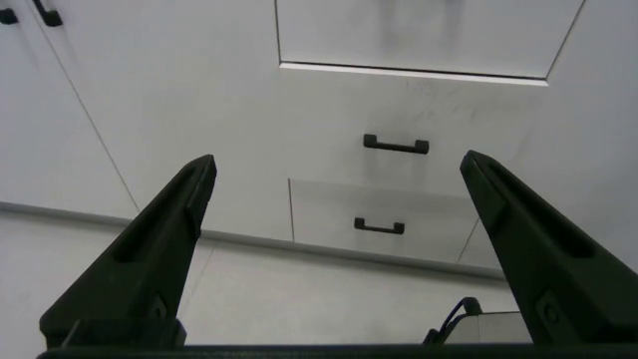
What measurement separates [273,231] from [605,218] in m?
0.627

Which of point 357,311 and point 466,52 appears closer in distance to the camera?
point 466,52

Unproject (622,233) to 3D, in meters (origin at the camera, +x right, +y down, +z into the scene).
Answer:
(0.542, 0.087, 0.593)

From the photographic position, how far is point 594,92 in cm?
44.3

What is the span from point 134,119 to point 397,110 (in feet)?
1.558

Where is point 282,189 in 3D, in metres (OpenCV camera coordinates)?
(-0.074, 0.010, 0.649)

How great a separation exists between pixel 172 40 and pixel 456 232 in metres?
0.607

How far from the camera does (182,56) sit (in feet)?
1.666

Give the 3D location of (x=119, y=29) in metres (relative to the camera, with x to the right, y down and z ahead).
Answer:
(-0.308, -0.238, 0.500)

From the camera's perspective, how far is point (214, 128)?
1.920ft

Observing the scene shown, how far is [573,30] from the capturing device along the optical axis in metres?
0.400

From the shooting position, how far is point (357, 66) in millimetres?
478

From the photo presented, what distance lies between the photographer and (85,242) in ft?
2.888

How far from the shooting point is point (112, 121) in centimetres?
62.0

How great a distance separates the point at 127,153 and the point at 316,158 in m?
0.399

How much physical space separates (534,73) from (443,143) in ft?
0.482

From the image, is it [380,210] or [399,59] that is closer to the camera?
[399,59]

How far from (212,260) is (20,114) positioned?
49.9cm

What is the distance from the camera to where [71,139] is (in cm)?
67.4

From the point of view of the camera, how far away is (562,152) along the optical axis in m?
0.507

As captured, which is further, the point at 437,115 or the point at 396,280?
the point at 396,280
